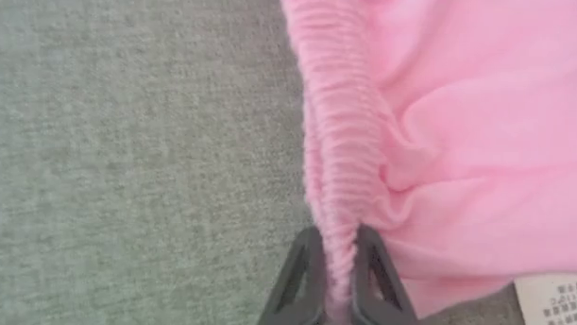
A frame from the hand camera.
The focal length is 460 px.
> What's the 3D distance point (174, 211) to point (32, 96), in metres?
approximately 0.044 m
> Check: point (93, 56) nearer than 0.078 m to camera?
nope
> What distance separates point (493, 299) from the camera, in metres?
approximately 0.106 m
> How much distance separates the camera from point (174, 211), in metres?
approximately 0.106 m
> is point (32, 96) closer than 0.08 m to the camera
nope
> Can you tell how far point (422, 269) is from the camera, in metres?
approximately 0.099 m
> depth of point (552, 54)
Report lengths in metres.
approximately 0.118 m
